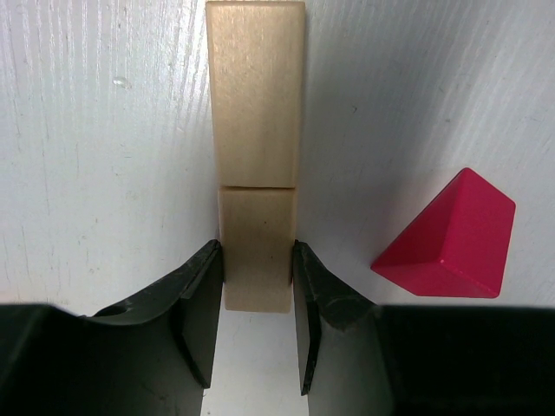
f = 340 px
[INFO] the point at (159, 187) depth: 5.6 in
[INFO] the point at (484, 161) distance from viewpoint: 5.1 in
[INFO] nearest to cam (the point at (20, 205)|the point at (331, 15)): the point at (331, 15)
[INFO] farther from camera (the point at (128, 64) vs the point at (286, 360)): the point at (286, 360)
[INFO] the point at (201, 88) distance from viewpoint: 4.8 in
